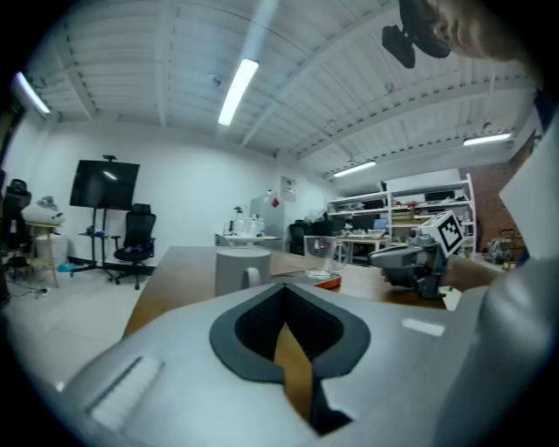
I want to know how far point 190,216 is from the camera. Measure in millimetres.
2103 millimetres
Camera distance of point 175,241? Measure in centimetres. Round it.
194 centimetres
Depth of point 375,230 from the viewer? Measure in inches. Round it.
95 inches
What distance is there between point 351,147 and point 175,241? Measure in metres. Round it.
4.25 metres
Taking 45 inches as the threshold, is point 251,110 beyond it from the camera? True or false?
true
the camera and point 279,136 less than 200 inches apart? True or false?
true
